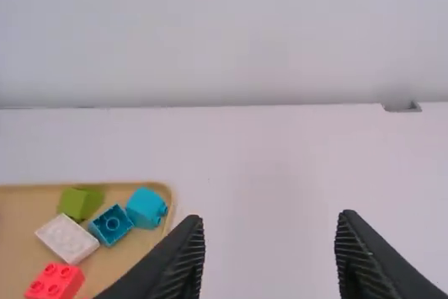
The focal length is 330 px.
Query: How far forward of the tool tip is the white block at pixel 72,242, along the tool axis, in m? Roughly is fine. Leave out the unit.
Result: 0.17
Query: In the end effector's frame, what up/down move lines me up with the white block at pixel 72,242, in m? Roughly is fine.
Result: 0.20 down
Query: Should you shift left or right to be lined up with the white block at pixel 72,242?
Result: left
